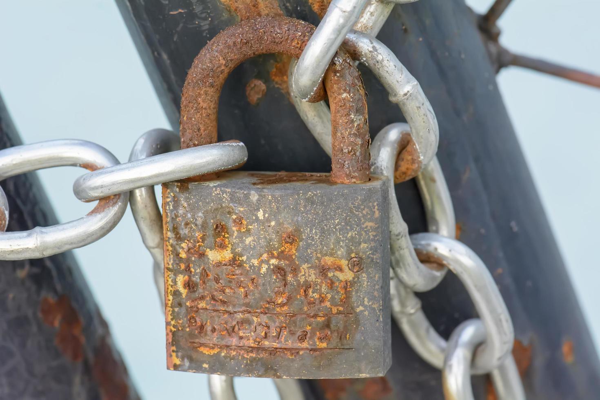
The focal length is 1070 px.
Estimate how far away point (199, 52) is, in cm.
23.3
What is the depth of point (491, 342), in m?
0.265
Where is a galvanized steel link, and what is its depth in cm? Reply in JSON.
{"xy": [161, 169], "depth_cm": 23.0}
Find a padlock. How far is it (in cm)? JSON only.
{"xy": [276, 238], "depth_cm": 23.8}
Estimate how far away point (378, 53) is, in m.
0.227
